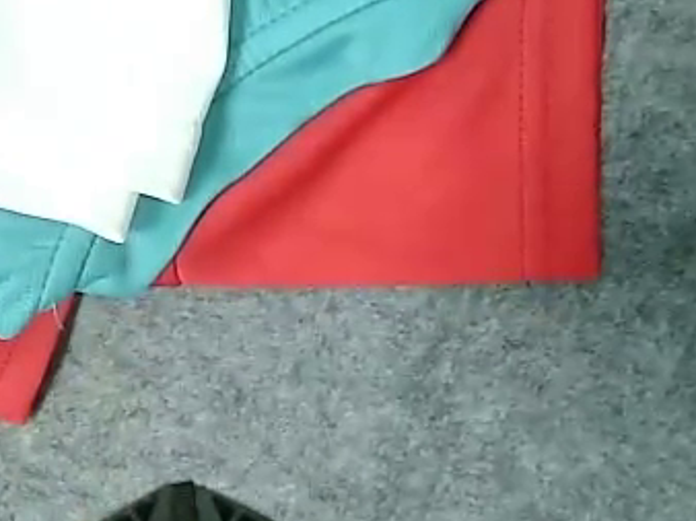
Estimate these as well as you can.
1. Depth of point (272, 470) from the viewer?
24.6 cm.
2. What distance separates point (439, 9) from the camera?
22.3 cm.
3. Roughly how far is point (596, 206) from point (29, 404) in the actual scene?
15.6 cm.
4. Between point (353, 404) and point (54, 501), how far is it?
9.1 cm.
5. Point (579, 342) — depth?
23.6 cm.
